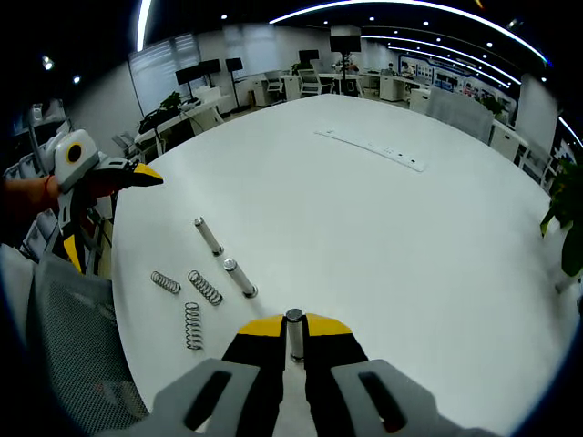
Input: in the picture how much farther away pixel (x=378, y=175) is than pixel (x=287, y=350)
In m, please. A rough figure will do.
Output: 0.17 metres
Input: in the picture how much farther away pixel (x=287, y=243) is than pixel (x=386, y=270)
In m, please. A rough figure will do.
Output: 0.04 metres
Input: in the picture how much farther away pixel (x=227, y=80) is than pixel (x=221, y=166)
In m, please. A rough figure will do.
Output: 3.03 metres
Input: What depth does the camera see pixel (x=220, y=355) at (m)? A rough figure will do.
Output: 0.14 metres
